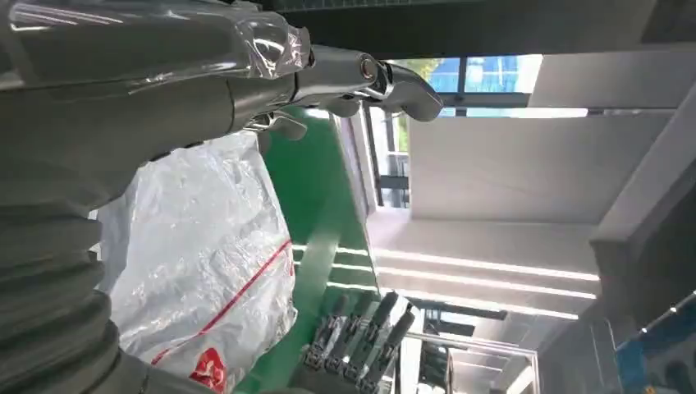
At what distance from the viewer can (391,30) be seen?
12.92 inches
